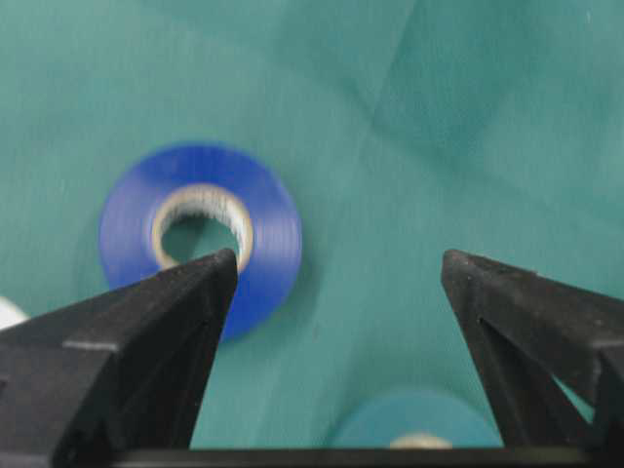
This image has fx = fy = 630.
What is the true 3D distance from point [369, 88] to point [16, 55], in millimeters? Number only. 150
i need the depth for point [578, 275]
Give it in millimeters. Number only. 281
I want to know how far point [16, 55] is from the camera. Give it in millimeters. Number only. 256
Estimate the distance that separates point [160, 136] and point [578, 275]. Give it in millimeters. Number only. 191
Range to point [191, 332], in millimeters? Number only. 122
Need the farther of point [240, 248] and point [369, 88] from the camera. point [369, 88]
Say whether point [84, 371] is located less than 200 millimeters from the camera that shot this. yep
